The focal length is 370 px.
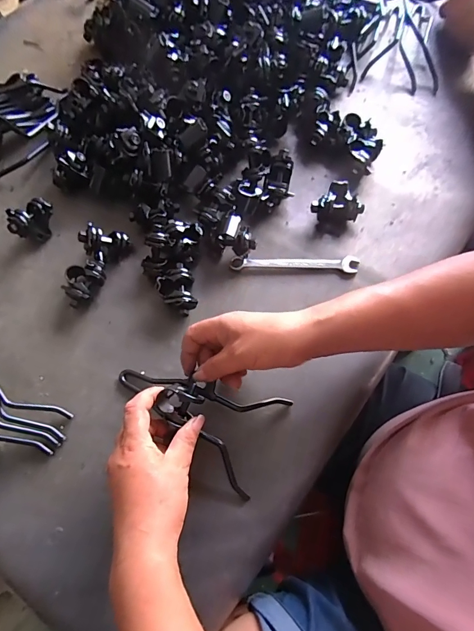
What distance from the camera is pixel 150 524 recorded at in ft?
0.89

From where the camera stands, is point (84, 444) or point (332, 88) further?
point (332, 88)

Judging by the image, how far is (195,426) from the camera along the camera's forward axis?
0.36 metres

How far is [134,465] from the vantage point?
30.1 cm

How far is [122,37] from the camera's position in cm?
61.8

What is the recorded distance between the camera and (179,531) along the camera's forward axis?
0.29 meters

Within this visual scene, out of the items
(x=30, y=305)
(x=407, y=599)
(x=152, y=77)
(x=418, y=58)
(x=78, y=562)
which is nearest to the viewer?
(x=407, y=599)

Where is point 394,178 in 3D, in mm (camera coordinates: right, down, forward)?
(228, -192, 581)

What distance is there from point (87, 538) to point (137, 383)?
0.17 m

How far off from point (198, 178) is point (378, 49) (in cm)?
45.2

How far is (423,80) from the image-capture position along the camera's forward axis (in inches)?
26.74

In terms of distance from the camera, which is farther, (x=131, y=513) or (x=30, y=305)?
(x=30, y=305)

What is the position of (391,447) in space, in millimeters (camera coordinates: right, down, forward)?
(161, 144, 383)

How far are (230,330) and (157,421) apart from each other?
0.417 ft

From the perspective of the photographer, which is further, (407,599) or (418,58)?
(418,58)

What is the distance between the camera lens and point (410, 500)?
32.6 cm

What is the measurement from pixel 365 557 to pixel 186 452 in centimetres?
20.3

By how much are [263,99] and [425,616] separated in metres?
0.63

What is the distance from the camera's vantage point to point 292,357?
360 millimetres

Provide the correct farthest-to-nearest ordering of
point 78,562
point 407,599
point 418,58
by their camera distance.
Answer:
point 418,58
point 78,562
point 407,599

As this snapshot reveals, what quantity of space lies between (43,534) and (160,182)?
0.46 meters

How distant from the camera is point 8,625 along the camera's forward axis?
1.327 feet

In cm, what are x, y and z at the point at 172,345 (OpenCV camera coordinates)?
(-8.3, 4.3, 46.1)
